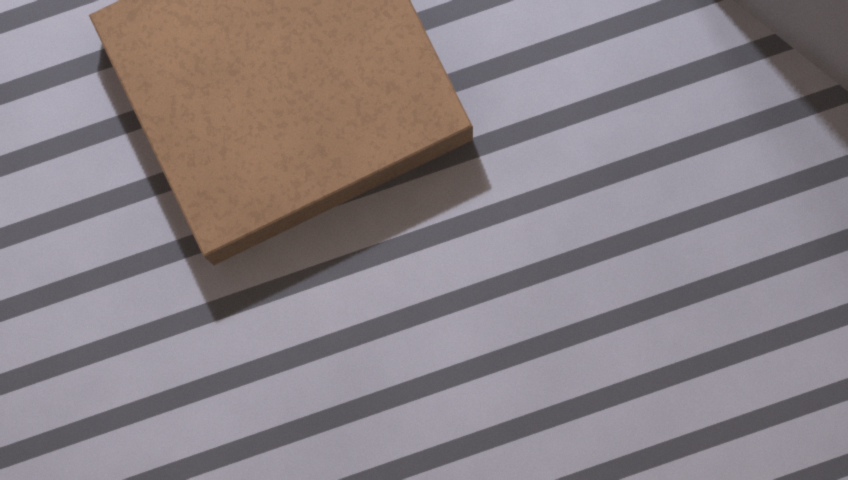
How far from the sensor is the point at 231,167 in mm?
929

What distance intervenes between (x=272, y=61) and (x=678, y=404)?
0.224m

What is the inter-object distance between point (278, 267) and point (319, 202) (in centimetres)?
4.4

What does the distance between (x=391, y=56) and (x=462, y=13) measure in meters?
0.054

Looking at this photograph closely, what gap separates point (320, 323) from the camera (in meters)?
0.959

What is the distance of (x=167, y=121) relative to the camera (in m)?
0.932

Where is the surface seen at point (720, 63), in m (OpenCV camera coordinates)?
(0.127, -0.076, 0.967)

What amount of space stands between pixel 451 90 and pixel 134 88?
13.2 centimetres

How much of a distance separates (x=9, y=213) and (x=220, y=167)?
10.3 centimetres

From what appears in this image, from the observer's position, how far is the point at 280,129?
0.930m

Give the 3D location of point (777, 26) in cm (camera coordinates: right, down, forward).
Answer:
(15.0, -9.1, 95.5)

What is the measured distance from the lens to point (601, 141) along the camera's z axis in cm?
96.4

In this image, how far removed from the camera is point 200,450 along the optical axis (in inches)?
37.55

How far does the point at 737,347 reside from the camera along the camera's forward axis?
953 millimetres

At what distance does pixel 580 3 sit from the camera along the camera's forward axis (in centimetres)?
97.1

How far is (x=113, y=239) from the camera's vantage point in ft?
3.165

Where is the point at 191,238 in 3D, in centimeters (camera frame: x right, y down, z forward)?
(-10.0, -0.1, 96.4)

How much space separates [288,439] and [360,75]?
0.516ft
